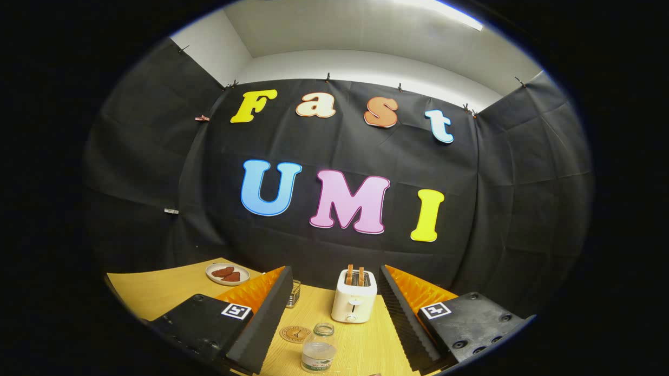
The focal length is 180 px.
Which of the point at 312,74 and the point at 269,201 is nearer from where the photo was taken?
the point at 269,201

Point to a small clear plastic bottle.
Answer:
(317, 348)

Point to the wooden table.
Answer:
[165, 289]

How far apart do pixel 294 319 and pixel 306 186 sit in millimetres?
638

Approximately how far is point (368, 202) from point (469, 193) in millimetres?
585

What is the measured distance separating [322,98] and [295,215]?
0.794 metres

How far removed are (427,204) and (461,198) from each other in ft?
0.727

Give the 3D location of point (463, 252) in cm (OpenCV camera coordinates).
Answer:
(67.9, 38.1, 69.5)

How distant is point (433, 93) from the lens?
976 millimetres

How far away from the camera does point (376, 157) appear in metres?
0.843

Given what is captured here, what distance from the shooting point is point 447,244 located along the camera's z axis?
715mm

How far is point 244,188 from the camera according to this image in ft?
2.800

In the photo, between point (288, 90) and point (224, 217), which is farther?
point (288, 90)

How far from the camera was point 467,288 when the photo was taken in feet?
2.001

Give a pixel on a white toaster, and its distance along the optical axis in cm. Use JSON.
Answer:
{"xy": [354, 295], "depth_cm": 39.2}

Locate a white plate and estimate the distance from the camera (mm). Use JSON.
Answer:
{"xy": [227, 274], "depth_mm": 577}

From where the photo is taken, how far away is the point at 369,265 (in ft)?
2.373

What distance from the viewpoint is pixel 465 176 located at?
788mm

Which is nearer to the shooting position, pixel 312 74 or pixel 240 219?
pixel 240 219

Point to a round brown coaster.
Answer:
(295, 334)

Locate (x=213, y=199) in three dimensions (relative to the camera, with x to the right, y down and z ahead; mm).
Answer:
(-708, 70, 863)

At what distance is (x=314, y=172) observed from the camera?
33.12 inches
